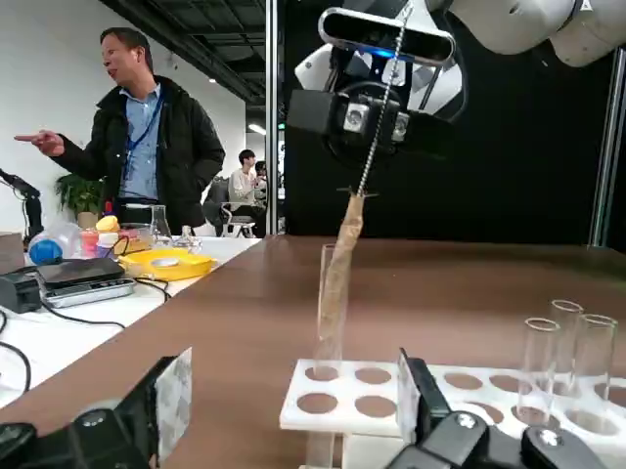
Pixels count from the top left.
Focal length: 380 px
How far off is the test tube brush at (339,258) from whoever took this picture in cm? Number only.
23.2
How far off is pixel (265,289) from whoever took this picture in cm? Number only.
74.8
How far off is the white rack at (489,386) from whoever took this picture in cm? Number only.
23.2
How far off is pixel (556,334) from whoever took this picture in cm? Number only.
18.2
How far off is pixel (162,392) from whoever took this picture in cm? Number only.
12.2
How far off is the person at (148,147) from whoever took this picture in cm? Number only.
139.2
